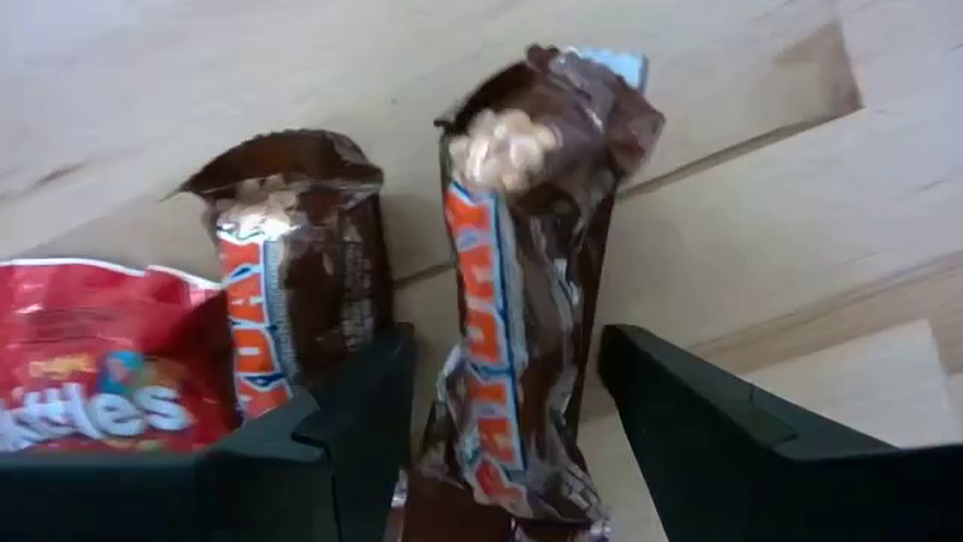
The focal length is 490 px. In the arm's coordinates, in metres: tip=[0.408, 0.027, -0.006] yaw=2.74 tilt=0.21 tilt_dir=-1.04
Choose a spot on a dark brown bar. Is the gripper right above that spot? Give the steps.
Dark brown bar: at (518, 258)
Going straight down, the gripper lands at: (526, 351)
Gap right in the picture ≈ 0.000 m
Gap up in the picture ≈ 0.027 m
Picture right, in the arm's axes = (cos(yaw), sin(yaw)) = (cos(2.74), sin(2.74)) = (-0.920, 0.391)
Picture up, in the arm's axes = (-sin(yaw), cos(yaw)) = (-0.391, -0.920)
Move = gap right × picture right + gap up × picture up = 0.000 × (-0.920, 0.391) + 0.027 × (-0.391, -0.920) = (-0.011, -0.025) m
New position = tip + move = (0.408, 0.027) + (-0.011, -0.025) = (0.397, 0.002) m
Distance to move = √((-0.011)² + (-0.025)²) = 0.027 m
Lined up (within 0.02 m)? 0.027 ≥ 0.02, so no
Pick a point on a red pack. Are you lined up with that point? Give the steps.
Red pack: at (91, 383)
Going straight down, the gripper lands at: (526, 351)
Gap right in the picture ≈ -0.090 m
Gap up in the picture ≈ -0.005 m
Picture right, in the arm's axes = (cos(yaw), sin(yaw)) = (cos(2.74), sin(2.74)) = (-0.920, 0.391)
Picture up, in the arm's axes = (-sin(yaw), cos(yaw)) = (-0.391, -0.920)
Move = gap right × picture right + gap up × picture up = -0.090 × (-0.920, 0.391) + (-0.005) × (-0.391, -0.920) = (0.085, -0.031) m
New position = tip + move = (0.408, 0.027) + (0.085, -0.031) = (0.493, -0.004) m
Distance to move = √(0.085² + (-0.031)²) = 0.090 m
Lined up (within 0.02 m)? 0.090 ≥ 0.02, so no
